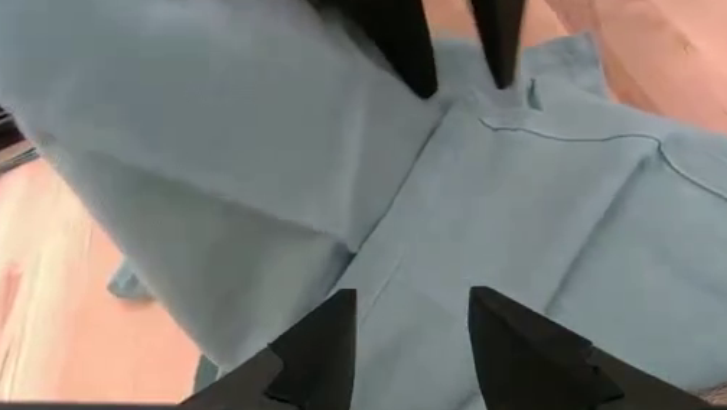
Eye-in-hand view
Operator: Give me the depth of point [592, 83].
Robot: 0.229 meters.
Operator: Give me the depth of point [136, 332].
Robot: 0.241 meters.
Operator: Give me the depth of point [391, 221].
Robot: 0.219 meters.
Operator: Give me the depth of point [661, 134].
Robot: 0.200 meters.
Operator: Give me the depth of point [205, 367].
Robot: 0.214 meters.
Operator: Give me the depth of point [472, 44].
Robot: 0.270 meters.
